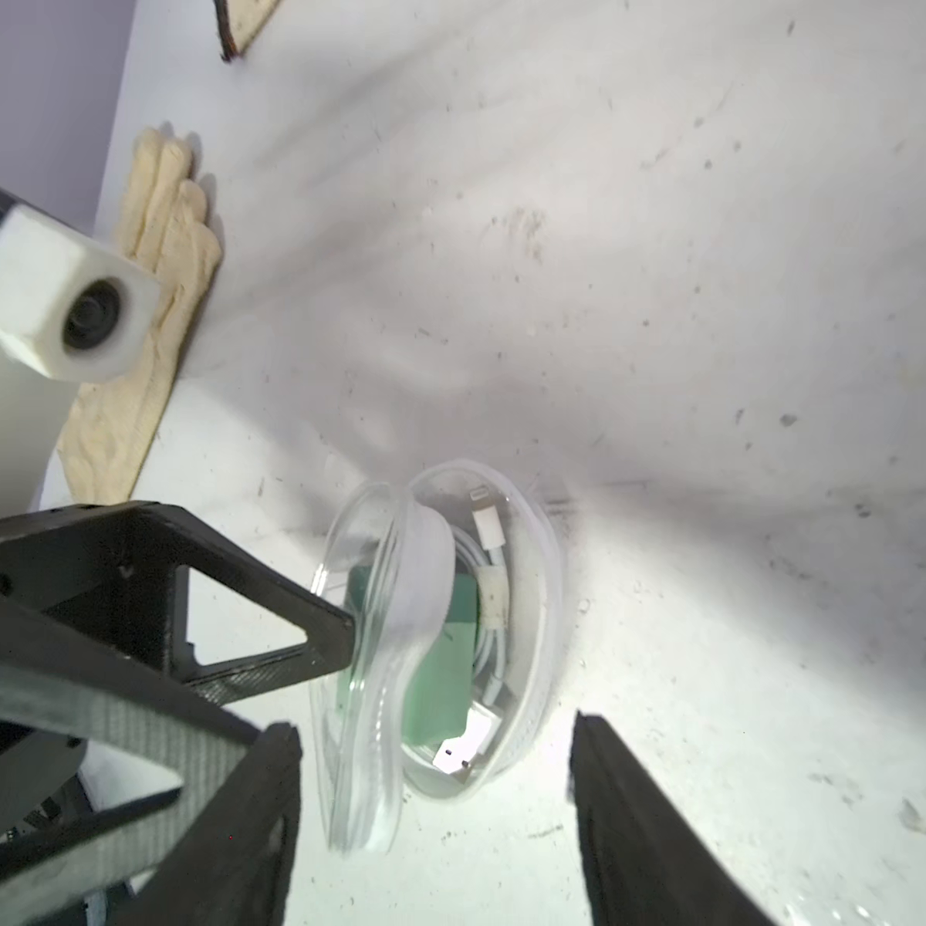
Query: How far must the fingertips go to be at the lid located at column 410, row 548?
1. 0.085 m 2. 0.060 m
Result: 2.
